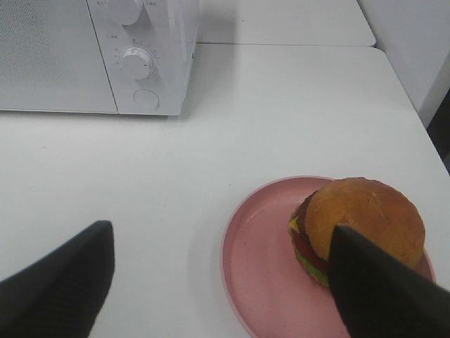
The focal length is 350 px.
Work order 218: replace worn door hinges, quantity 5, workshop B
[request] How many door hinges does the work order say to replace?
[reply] 5 hinges
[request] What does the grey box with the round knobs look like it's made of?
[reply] It looks like it's made of smooth metal or plastic.
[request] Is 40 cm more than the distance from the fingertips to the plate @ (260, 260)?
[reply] yes
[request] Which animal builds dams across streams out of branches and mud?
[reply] Beavers build dams across streams using branches and mud.
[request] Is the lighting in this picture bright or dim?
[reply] Fairly bright and even
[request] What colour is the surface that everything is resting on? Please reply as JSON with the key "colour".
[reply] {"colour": "white"}
